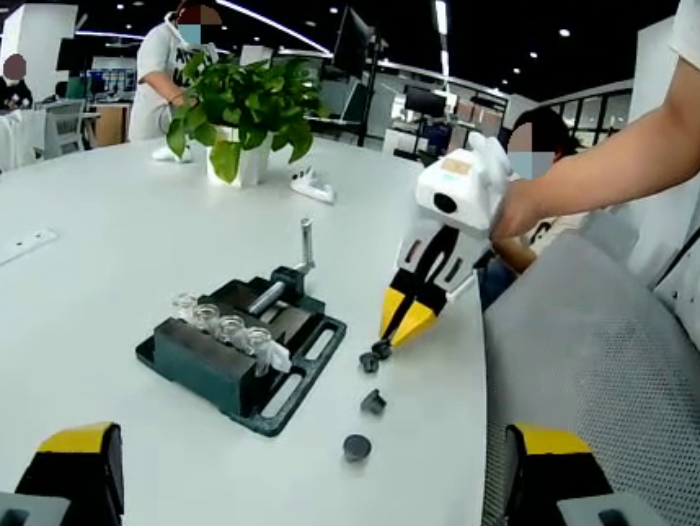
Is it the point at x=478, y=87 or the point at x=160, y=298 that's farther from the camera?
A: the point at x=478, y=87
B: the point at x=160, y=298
A
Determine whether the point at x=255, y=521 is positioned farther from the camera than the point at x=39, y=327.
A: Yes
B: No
B
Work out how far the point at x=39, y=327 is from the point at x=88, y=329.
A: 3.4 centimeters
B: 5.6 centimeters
B
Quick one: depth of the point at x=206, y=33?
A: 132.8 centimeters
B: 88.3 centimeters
A
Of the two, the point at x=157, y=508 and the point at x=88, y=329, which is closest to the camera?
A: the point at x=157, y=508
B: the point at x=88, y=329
A
